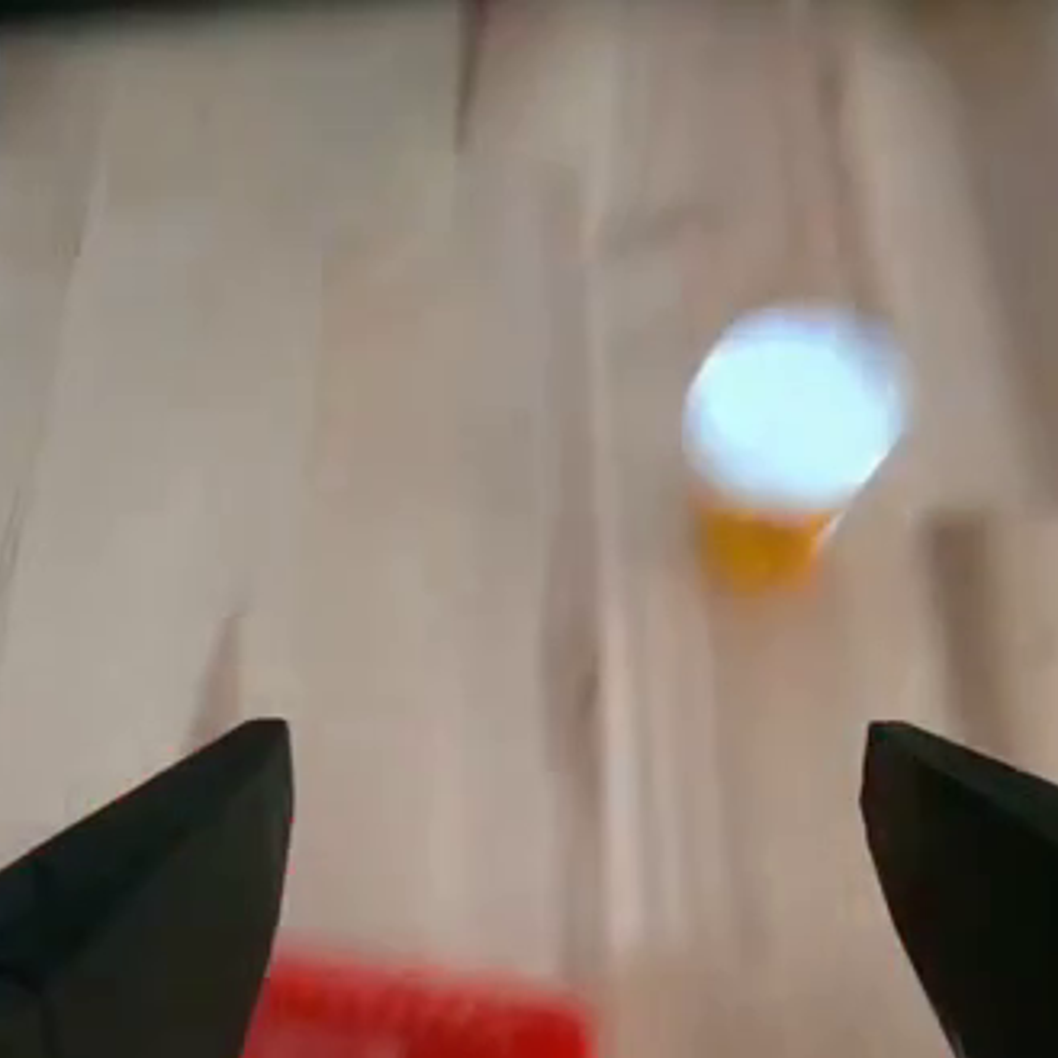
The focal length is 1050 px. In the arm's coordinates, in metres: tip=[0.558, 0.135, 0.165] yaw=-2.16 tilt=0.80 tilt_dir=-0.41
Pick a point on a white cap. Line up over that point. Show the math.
White cap: at (792, 406)
Going straight down, the gripper lands at: (656, 929)
Offset right in the image ≈ 0.039 m
Offset up in the image ≈ 0.103 m
Image right, in the arm's axes = (cos(yaw), sin(yaw)) = (cos(-2.16), sin(-2.16)) = (-0.556, -0.831)
Image up, in the arm's axes = (-sin(yaw), cos(yaw)) = (0.831, -0.556)
Move = offset right × image right + offset up × image up = 0.039 × (-0.556, -0.831) + 0.103 × (0.831, -0.556) = (0.064, -0.090) m
New position = tip + move = (0.558, 0.135) + (0.064, -0.090) = (0.622, 0.045) m
Length of the move = √(0.064² + (-0.090)²) = 0.110 m
Lined up already (within 0.02 m)? 0.110 ≥ 0.02, so no
